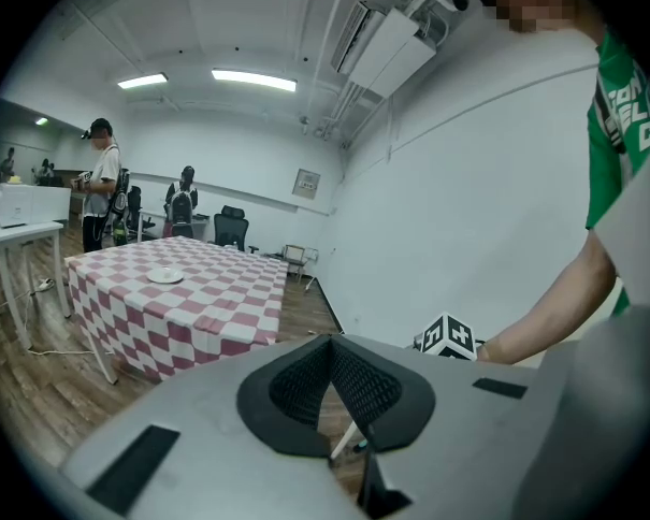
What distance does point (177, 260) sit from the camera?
0.691 metres

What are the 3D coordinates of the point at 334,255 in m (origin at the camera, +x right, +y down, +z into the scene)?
(0.158, -0.079, 2.645)

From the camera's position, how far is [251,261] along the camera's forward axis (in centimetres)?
107.7

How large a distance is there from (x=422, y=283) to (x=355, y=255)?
1064 mm

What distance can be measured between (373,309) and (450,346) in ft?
4.018

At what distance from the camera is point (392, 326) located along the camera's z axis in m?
1.060

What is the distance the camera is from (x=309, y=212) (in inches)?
127.63

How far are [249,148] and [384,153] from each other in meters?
2.600

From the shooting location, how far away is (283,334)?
1.532 metres

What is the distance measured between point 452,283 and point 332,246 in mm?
2233

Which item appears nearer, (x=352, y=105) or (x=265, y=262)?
(x=265, y=262)

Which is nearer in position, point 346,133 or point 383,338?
point 383,338

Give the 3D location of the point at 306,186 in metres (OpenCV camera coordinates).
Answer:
(-0.372, -1.492, 3.107)

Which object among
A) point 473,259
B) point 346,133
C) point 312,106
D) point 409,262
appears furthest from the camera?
point 346,133

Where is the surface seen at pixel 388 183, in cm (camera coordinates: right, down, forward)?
(64.9, -78.9, 150.8)

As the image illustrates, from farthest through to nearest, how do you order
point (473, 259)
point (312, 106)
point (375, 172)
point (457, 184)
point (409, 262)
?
1. point (312, 106)
2. point (375, 172)
3. point (409, 262)
4. point (457, 184)
5. point (473, 259)

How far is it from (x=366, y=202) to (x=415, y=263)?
1171mm

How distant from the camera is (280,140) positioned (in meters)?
2.773

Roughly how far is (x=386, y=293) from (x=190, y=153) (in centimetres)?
423.5

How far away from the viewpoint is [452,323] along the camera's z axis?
0.202 metres

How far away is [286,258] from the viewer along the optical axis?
3.136m

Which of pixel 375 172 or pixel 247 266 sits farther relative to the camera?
pixel 375 172

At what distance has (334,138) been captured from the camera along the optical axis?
2.880 m
